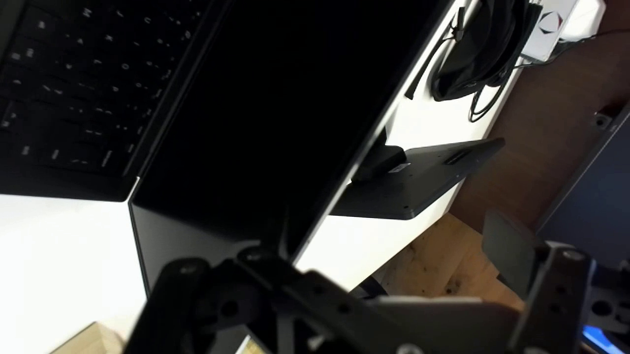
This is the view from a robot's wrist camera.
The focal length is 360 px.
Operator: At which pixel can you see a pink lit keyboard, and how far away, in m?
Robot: The camera can't see the pink lit keyboard from here.
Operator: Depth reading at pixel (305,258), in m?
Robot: I'd estimate 0.735 meters.
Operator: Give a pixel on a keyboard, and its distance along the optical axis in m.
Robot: (99,88), 0.243 meters
